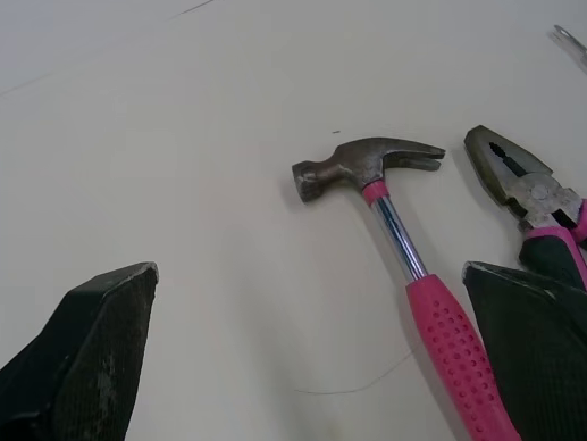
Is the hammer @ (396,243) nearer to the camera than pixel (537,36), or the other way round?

the hammer @ (396,243)

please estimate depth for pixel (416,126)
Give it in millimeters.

245 mm

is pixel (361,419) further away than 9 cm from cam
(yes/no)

yes

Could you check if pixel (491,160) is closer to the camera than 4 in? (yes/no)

no

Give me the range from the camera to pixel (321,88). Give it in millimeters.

263 mm

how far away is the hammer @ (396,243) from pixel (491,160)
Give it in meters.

0.063 m

